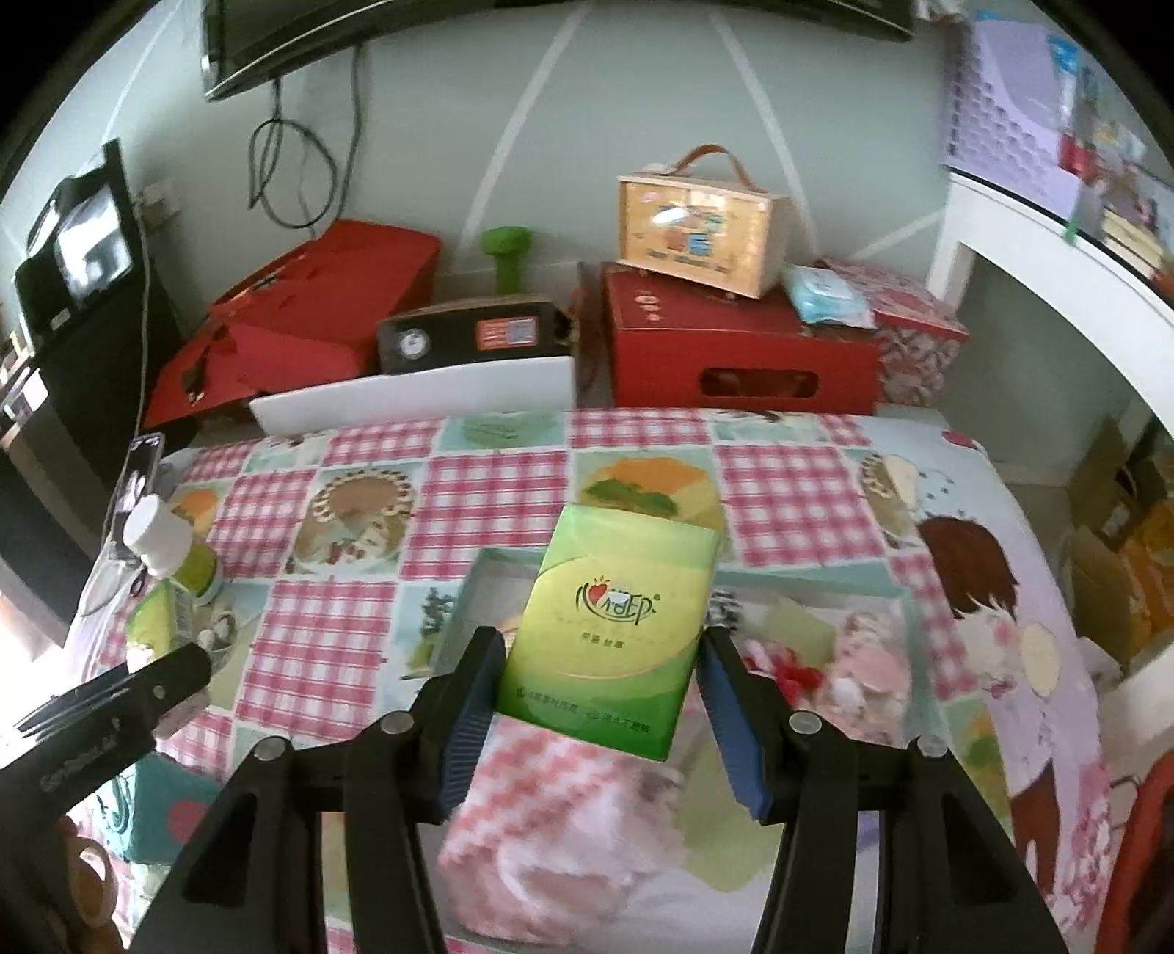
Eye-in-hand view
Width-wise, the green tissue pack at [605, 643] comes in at 4.4 cm.
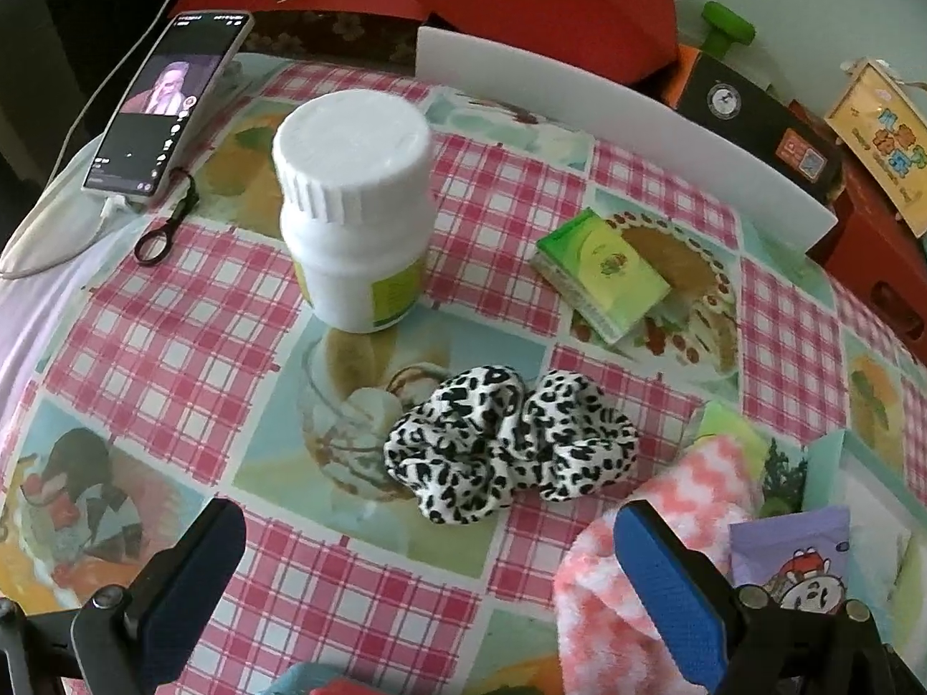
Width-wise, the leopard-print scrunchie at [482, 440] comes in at 5.1 cm.
